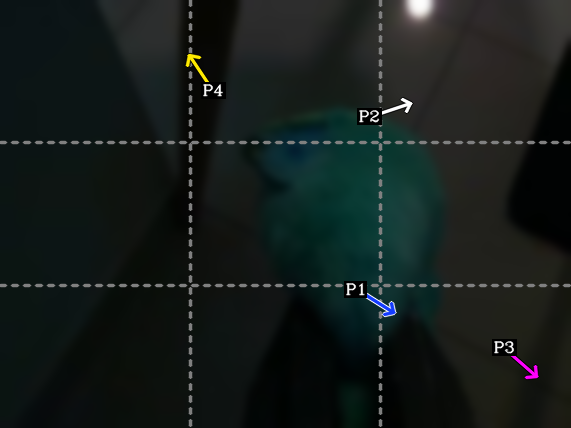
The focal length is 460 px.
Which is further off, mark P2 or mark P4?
Mark P2 is the more distant one.
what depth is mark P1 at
That's 7.7 cm.
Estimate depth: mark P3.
Looks like 67.5 cm.
